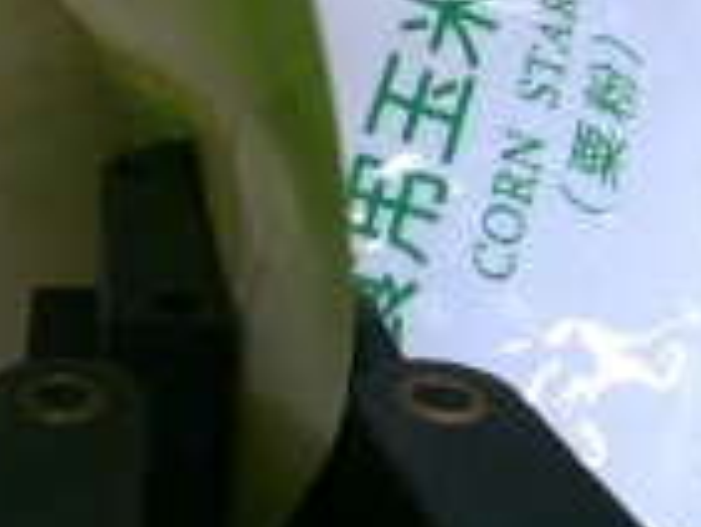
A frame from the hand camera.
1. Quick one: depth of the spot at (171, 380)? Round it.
Estimated at 8 cm.
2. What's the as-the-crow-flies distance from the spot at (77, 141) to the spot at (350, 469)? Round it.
Around 9 cm.
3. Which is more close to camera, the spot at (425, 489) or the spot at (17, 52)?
The spot at (425, 489).
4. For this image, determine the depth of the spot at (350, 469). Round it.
8 cm or so.
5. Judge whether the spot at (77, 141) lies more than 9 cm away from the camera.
Yes.
